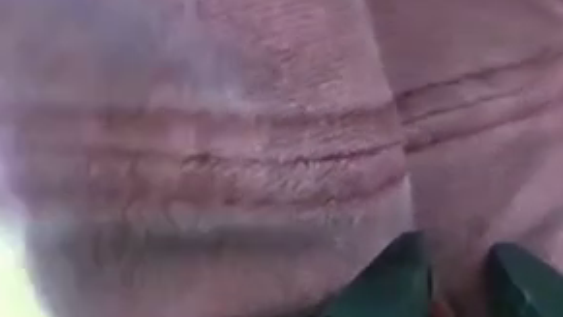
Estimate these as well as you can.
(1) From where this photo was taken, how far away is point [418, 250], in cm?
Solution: Close to 9.7 centimeters.
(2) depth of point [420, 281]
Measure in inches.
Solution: Estimated at 3.4 inches.
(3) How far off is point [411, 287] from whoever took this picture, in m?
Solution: Maybe 0.084 meters.
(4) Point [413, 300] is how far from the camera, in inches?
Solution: It's 3.2 inches away.
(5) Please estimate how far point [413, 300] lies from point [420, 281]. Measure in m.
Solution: 0.007 meters or so.
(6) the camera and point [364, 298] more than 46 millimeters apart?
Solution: yes
